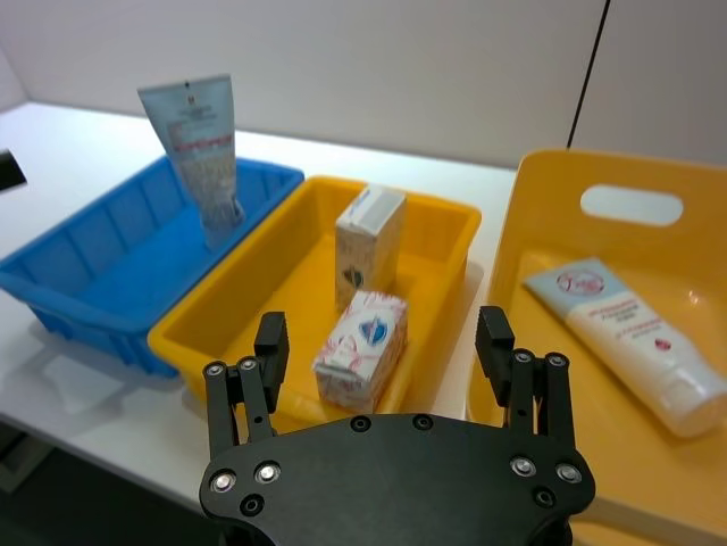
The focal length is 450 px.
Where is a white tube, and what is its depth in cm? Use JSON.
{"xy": [652, 357], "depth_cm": 30.7}
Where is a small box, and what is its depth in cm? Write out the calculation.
Location: (361, 352)
Endpoints: (335, 403), (387, 296)
Size in pixels = √((387 − 335)² + (403 − 296)²) = 119 px
Actual size ≈ 6.9 cm
Depth = focal length × actual size ÷ size in pixels = 450 × 6.9 ÷ 119 = 26.1 cm
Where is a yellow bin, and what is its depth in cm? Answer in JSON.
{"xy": [660, 482], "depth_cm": 28.1}
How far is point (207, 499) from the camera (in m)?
0.10
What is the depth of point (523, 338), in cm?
37.0
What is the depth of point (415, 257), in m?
0.45
